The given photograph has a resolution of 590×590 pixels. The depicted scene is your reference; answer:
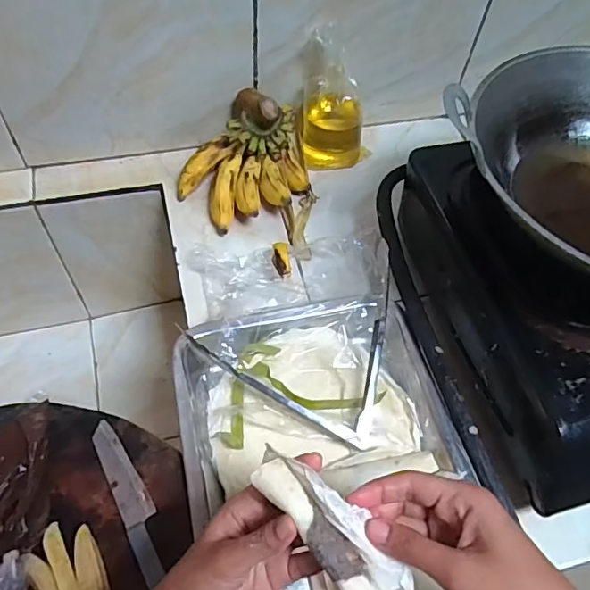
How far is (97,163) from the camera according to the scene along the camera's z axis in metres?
0.699

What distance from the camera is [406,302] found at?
1.795 ft

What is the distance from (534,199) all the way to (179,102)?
1.414 feet

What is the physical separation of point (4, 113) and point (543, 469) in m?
0.675

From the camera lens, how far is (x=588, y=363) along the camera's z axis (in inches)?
17.54

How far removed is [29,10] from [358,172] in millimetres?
426

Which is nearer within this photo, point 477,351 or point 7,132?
point 477,351

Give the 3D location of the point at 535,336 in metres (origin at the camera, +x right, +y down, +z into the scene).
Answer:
(0.209, 0.036, 0.459)

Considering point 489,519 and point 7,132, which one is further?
point 7,132

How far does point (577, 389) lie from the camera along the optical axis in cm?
43.4

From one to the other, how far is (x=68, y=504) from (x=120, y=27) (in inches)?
18.46

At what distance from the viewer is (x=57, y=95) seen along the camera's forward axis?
60.9 centimetres

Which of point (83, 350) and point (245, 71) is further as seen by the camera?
point (83, 350)

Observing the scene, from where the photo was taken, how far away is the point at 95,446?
475 millimetres

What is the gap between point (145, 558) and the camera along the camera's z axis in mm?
423

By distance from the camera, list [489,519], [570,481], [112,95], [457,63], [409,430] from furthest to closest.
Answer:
[457,63] > [112,95] > [409,430] > [570,481] > [489,519]

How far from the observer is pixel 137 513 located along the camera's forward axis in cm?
44.5

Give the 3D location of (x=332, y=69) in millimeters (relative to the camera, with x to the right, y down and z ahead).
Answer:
(45, -271, 634)

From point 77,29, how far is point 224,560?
0.519 m

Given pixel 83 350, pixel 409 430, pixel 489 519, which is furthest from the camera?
pixel 83 350

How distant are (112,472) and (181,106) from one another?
0.445 m

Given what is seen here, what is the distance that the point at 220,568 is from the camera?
1.026ft

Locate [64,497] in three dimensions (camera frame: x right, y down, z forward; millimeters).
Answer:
(-196, 172, 449)
